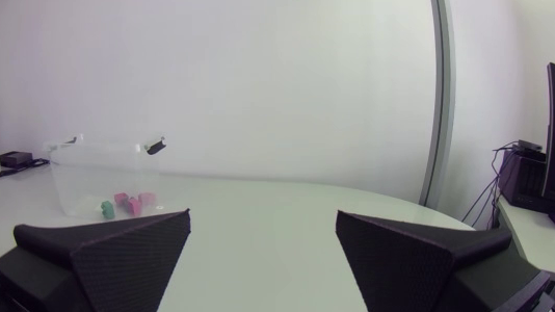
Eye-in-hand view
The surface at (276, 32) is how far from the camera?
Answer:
Around 721 mm.
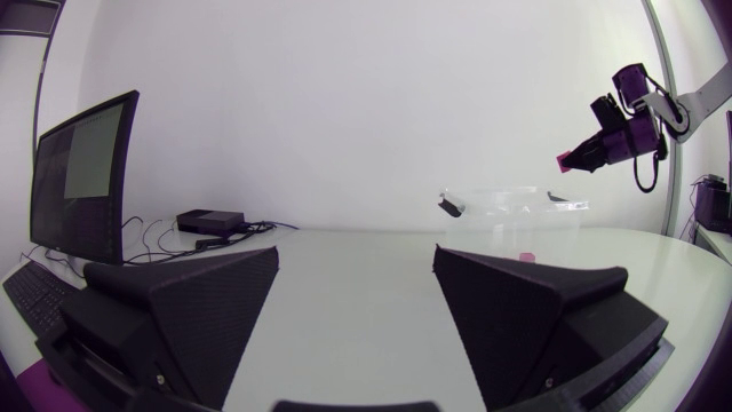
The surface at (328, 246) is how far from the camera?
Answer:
Around 693 mm.
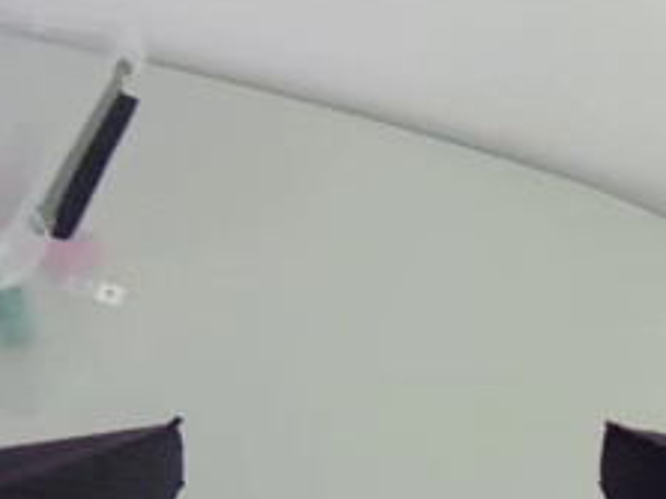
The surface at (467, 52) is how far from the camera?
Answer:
Around 578 mm.
